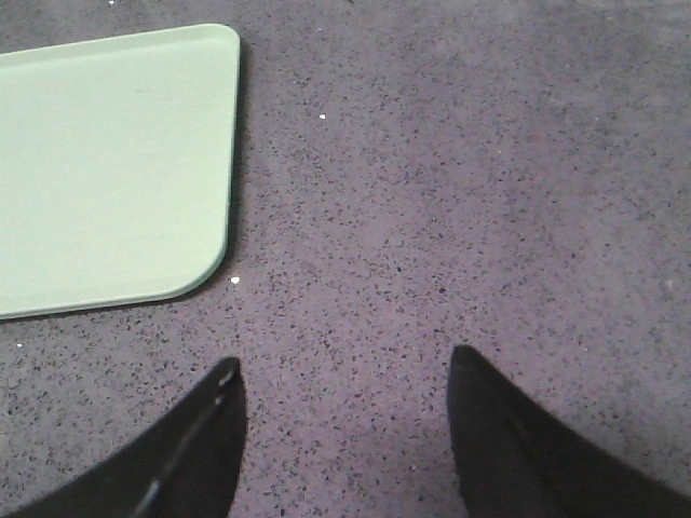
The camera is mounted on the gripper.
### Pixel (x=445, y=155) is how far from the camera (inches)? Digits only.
13.3

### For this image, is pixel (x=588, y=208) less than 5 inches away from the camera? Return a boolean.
false

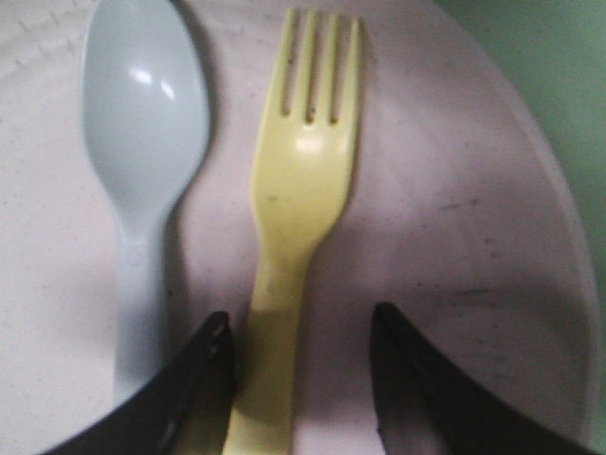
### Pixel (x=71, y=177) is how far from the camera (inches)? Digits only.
4.7

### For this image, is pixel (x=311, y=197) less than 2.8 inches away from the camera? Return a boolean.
false

